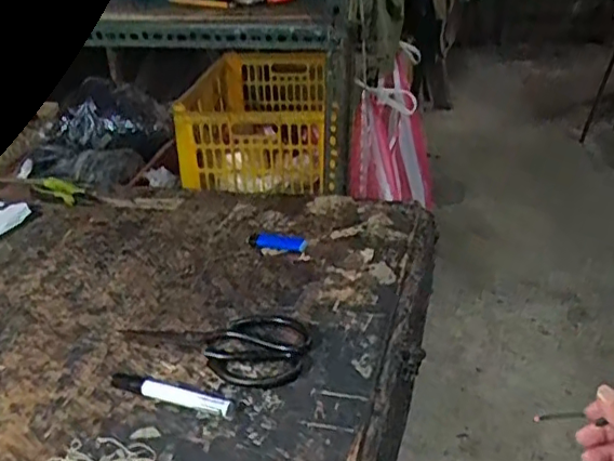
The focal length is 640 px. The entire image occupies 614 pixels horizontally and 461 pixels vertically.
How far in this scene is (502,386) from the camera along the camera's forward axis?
1.71 metres

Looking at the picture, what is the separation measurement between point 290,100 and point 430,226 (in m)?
0.61

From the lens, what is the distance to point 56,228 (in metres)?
0.95

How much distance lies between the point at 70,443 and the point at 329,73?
59.8 centimetres

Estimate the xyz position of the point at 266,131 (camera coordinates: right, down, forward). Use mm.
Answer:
(-69, -168, 1092)

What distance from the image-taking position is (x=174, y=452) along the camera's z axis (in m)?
0.57

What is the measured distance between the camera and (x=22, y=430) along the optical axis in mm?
612

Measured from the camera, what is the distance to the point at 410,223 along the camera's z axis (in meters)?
0.87

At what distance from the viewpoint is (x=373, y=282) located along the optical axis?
778mm

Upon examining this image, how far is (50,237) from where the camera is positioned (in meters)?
0.94

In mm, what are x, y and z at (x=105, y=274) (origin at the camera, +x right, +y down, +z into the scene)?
(-264, 57, 838)

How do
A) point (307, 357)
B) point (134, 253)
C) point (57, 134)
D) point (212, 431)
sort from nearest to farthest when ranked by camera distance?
point (212, 431) < point (307, 357) < point (134, 253) < point (57, 134)

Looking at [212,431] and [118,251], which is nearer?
[212,431]

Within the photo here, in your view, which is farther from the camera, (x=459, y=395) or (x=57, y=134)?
(x=459, y=395)

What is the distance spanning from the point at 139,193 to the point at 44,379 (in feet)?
1.39

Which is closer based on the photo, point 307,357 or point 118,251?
point 307,357

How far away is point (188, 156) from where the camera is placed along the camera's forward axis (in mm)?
1133

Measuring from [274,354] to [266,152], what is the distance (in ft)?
1.68

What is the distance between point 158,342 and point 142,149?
688 millimetres

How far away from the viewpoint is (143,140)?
1280mm

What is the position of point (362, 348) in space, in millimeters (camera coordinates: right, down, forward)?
(58, 124, 672)

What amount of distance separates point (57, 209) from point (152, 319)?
0.36 meters

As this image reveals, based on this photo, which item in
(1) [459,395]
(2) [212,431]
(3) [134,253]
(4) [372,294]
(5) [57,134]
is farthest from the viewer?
(1) [459,395]
